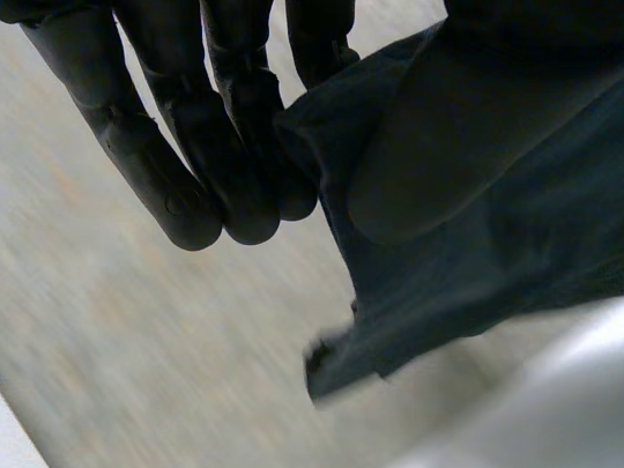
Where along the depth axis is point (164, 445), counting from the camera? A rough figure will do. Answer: 62 centimeters.
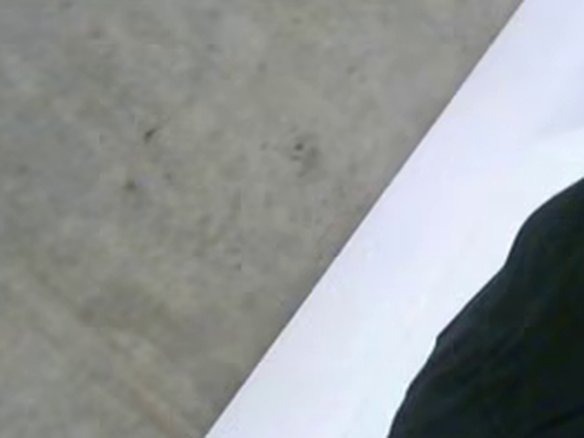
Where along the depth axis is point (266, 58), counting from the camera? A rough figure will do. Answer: 68 centimeters.
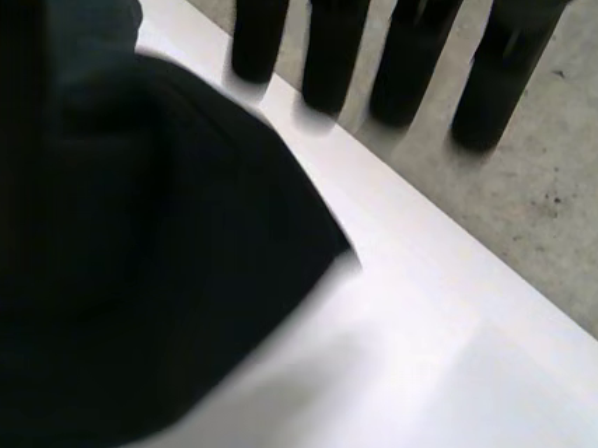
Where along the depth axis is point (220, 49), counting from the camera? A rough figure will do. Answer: 65 centimeters.
